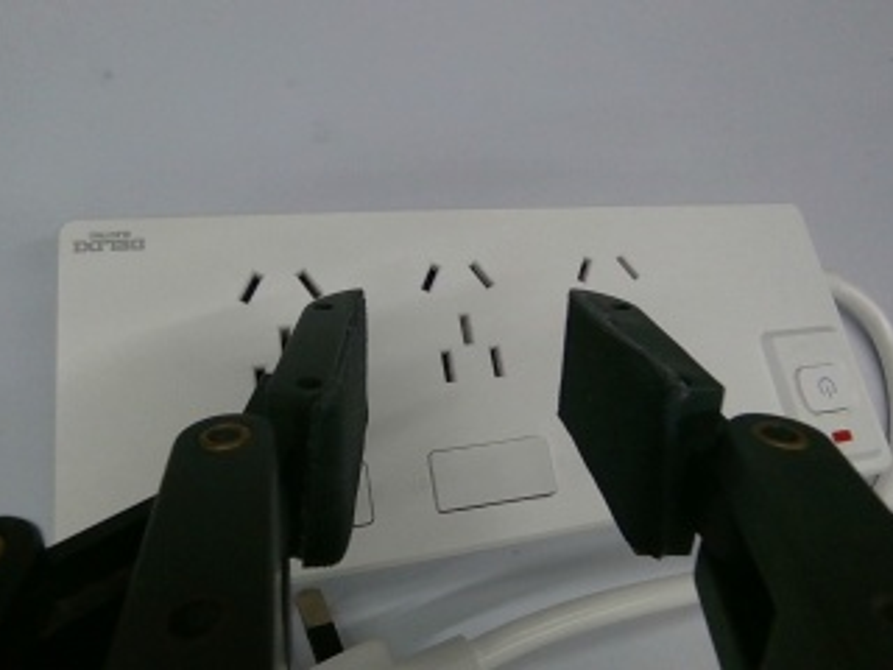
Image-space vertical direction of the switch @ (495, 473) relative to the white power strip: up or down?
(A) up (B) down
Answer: B
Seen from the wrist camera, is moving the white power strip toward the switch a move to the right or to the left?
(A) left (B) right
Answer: B
